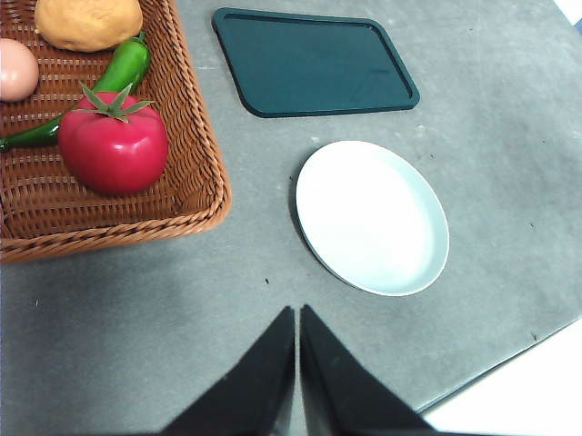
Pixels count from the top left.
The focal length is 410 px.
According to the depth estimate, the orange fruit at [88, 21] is 36 centimetres from the camera.
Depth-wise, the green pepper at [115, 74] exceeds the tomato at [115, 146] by 8 centimetres.
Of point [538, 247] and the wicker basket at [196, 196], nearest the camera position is the wicker basket at [196, 196].
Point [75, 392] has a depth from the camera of 29 centimetres.
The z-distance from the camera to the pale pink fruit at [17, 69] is 33 centimetres.
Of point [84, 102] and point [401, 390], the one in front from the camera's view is point [84, 102].
